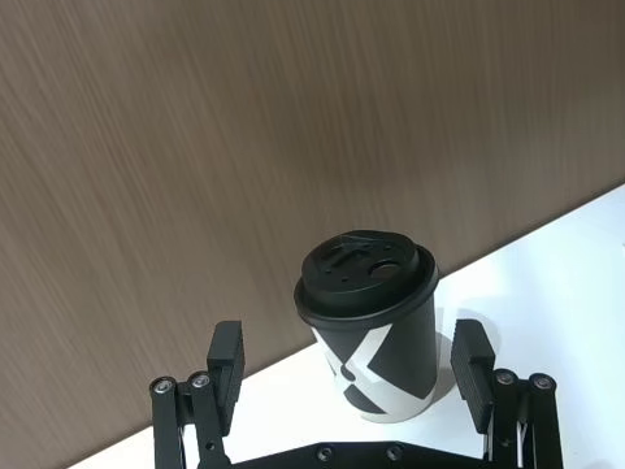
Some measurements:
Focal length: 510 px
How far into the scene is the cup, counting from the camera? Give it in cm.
28.5 cm
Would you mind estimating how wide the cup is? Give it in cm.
7.6 cm
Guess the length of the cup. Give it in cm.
12.2 cm
